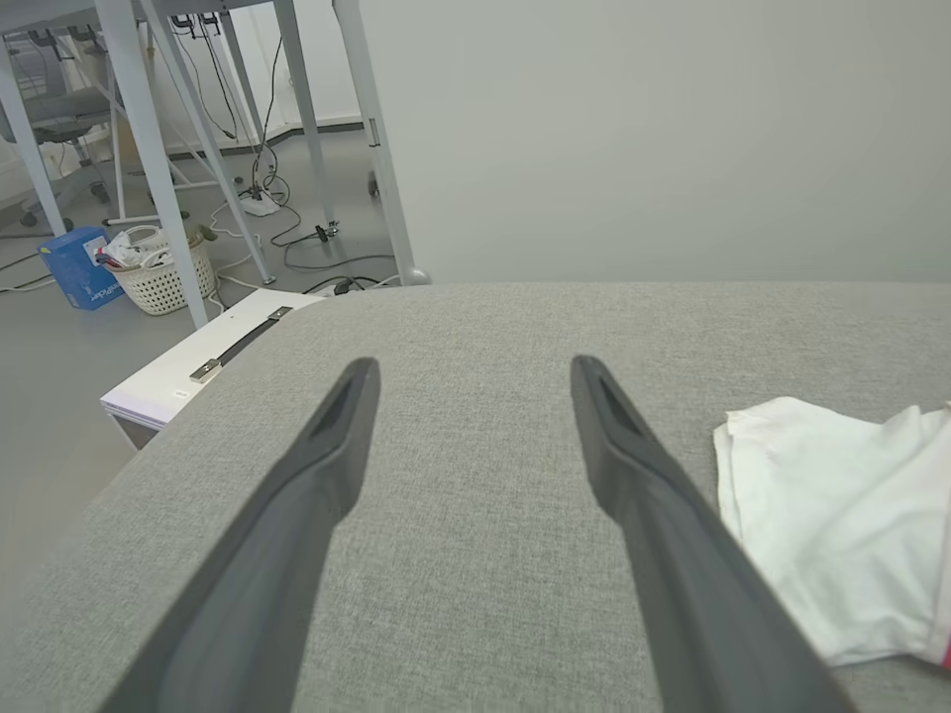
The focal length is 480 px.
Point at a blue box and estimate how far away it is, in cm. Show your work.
Pixel: (87, 283)
Endpoints: (67, 233), (103, 304)
Span in the image = √((103 − 67)² + (304 − 233)²) = 80 px
Actual span ≈ 21.4 cm
Depth = focal length × actual span ÷ span in the image = 480 × 21.4 ÷ 80 = 128.4 cm
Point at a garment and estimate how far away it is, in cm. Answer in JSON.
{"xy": [906, 521], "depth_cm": 17.8}
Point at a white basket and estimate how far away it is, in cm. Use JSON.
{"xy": [154, 288], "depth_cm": 121.5}
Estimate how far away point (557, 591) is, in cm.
18.5
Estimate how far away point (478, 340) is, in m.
0.332
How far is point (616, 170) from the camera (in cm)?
54.3
